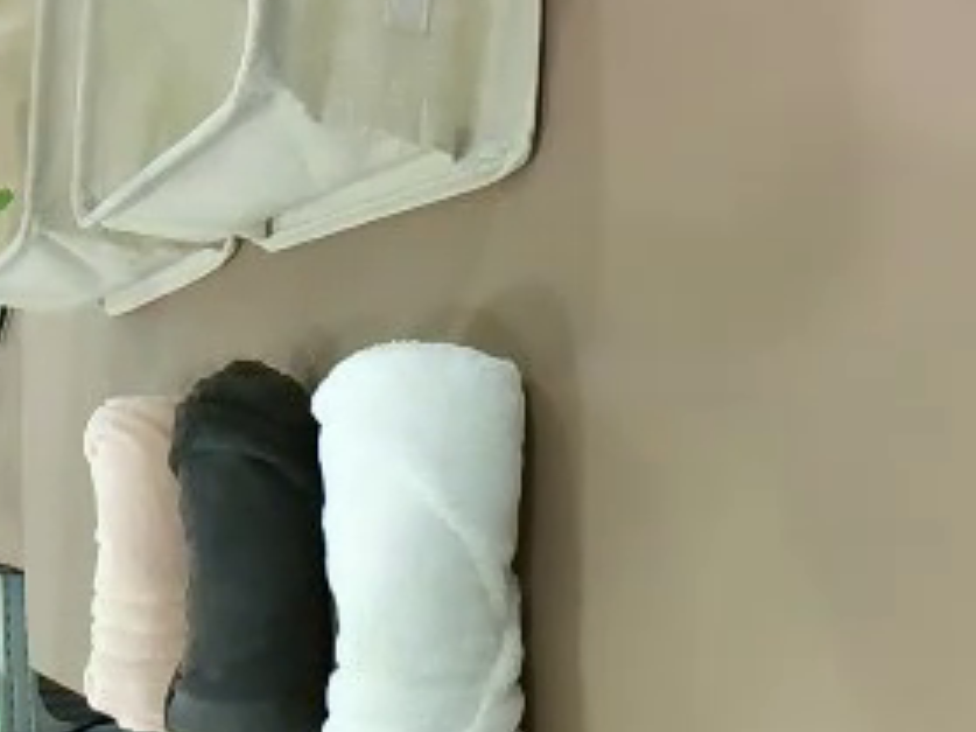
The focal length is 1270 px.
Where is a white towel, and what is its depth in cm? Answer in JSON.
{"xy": [421, 425], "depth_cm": 48.2}
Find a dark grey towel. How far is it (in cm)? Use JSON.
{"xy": [243, 453], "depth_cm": 63.1}
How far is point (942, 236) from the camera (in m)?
0.347
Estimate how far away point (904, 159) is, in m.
0.357
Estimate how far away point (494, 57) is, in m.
0.508
